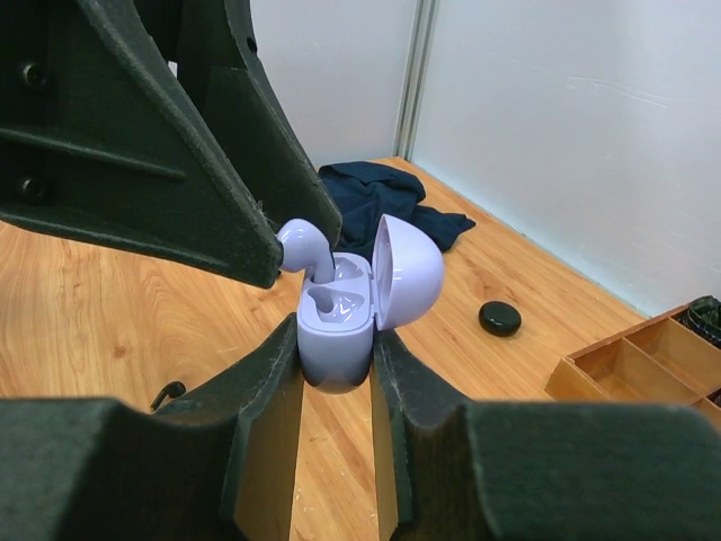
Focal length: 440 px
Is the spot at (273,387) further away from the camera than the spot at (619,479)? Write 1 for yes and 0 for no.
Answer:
1
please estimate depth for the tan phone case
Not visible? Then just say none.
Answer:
none
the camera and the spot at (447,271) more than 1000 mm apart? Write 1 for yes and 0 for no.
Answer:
0
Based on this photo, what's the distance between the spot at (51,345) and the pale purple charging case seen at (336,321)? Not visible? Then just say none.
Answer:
438 mm
